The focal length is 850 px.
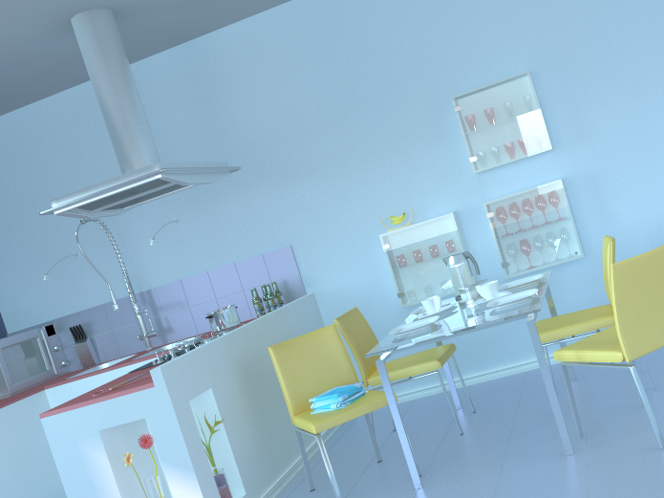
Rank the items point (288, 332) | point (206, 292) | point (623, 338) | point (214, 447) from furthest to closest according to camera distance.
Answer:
point (206, 292), point (288, 332), point (214, 447), point (623, 338)

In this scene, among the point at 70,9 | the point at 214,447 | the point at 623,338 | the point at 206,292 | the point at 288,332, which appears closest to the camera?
the point at 623,338

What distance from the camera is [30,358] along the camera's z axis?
5482 millimetres

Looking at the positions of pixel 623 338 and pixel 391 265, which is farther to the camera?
pixel 391 265

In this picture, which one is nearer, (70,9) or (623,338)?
(623,338)

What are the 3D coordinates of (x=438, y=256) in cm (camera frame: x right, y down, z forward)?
(61, 4, 484)

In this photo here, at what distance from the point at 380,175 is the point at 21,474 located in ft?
8.67

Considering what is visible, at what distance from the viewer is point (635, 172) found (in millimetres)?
4633

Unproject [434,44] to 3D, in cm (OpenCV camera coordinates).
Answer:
(59, -117, 489)

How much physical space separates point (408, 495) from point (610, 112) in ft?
8.16

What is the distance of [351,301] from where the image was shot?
5184 mm

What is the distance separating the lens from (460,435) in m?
4.00

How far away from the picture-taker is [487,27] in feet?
15.7

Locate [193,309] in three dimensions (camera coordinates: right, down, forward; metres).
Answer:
(-0.88, 0.39, 5.48)

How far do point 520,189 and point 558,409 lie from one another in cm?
188

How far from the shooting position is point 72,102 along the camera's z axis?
559 centimetres

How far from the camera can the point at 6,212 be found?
19.1 ft

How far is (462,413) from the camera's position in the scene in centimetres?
441

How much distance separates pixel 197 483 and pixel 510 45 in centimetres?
293

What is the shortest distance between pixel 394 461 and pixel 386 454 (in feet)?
0.53

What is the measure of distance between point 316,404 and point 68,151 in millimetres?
2859

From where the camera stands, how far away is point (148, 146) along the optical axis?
14.1 feet

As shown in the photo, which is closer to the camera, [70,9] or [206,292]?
[70,9]
